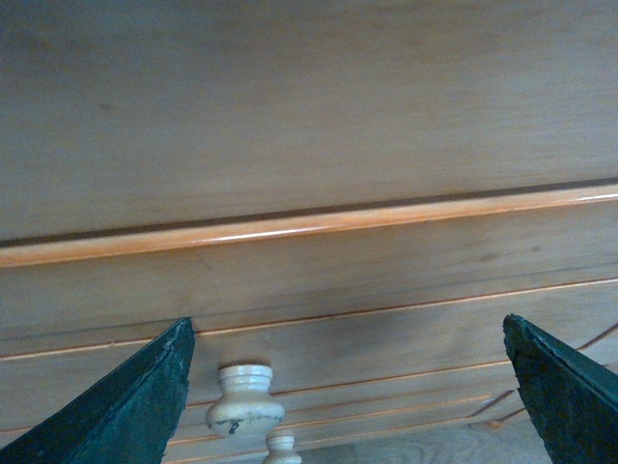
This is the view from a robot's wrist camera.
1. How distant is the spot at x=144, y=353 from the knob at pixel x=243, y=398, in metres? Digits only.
0.044
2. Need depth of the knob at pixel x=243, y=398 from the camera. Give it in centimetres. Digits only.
11.3
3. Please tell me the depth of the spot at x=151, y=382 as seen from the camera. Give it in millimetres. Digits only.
77
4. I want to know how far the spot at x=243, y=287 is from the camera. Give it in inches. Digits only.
3.4
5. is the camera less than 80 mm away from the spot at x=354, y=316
No.
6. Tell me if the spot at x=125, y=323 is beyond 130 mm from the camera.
No.
